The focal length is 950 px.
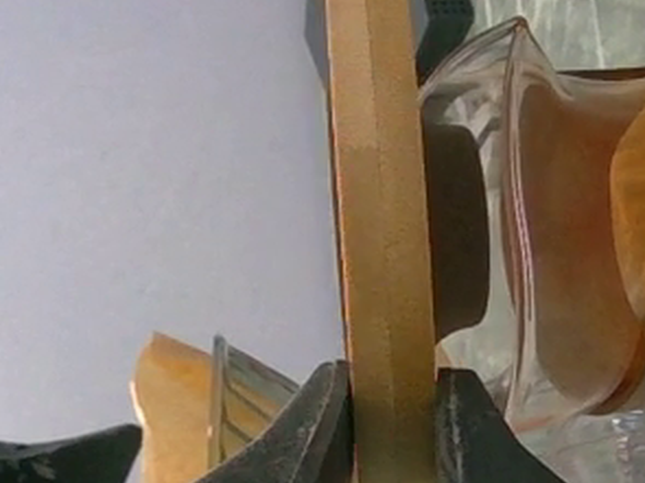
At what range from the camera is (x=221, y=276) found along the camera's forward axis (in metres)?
0.95

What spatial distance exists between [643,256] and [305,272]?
819 millimetres

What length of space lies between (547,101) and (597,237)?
2.4 centimetres

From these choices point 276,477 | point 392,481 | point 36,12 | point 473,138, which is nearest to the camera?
point 276,477

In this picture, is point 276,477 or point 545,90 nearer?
point 276,477

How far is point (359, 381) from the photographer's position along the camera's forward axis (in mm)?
127

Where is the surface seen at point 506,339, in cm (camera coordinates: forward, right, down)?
(15.0, 3.0, 1.6)

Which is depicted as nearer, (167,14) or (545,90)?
(545,90)

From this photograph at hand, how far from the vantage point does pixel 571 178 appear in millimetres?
151

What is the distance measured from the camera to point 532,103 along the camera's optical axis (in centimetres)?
15.0

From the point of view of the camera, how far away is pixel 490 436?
10.5 cm

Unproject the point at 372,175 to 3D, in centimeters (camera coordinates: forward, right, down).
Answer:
(12.8, 0.7, -0.9)

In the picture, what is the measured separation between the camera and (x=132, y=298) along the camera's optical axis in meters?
0.93

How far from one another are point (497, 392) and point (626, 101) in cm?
5.7

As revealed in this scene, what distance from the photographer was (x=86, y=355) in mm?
927

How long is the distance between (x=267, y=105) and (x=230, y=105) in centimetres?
3.6

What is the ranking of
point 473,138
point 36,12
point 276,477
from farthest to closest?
1. point 36,12
2. point 473,138
3. point 276,477

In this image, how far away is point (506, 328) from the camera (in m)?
0.15

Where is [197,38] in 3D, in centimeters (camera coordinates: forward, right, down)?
(94.0, -11.7, -19.5)

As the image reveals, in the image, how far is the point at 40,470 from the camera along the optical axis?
0.57m

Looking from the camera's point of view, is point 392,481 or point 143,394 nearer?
point 392,481

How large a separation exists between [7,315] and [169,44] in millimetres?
294

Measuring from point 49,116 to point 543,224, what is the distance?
825mm
